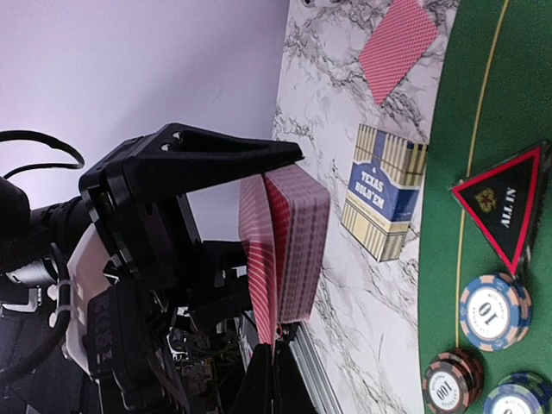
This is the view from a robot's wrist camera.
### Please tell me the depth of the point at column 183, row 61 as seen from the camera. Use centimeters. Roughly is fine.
About 47 cm

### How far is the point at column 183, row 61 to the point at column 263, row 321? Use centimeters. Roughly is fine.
About 49 cm

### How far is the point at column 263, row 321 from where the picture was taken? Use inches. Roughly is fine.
About 5 in

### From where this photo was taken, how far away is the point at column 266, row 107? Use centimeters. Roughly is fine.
About 55 cm

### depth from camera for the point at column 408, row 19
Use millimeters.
About 179 mm

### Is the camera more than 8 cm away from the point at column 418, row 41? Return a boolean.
True

